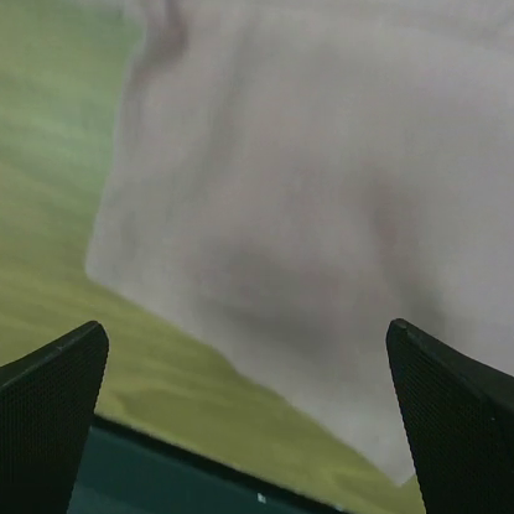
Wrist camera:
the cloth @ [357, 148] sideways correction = 1.6 inches to the right
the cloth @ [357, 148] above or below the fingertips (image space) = above
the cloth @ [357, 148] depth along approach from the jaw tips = 2.4 inches
